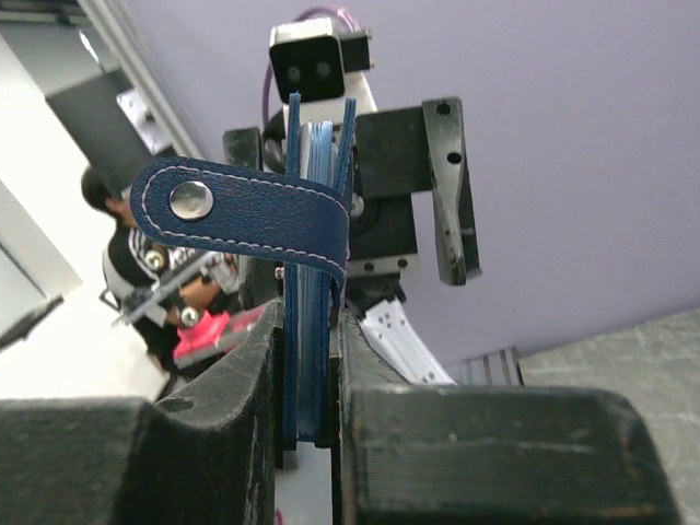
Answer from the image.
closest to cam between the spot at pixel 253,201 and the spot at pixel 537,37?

The spot at pixel 253,201

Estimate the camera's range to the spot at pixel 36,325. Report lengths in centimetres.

261.7 centimeters

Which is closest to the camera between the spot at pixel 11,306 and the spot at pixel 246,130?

The spot at pixel 246,130

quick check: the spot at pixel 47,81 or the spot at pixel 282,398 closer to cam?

The spot at pixel 282,398

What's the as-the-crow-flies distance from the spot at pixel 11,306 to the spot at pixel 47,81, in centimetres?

176.4 centimeters

